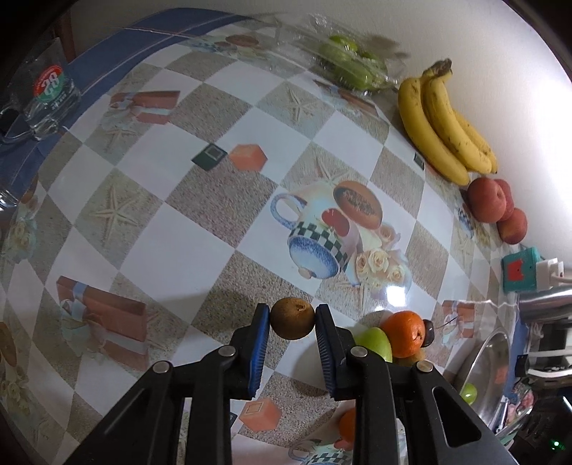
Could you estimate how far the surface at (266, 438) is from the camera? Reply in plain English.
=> Approximately 12.6 centimeters.
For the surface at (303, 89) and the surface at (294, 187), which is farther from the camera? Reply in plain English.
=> the surface at (303, 89)
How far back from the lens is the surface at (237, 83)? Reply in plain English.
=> Close to 17.7 centimeters.
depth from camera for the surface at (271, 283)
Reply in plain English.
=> It's roughly 15.4 centimeters from the lens.
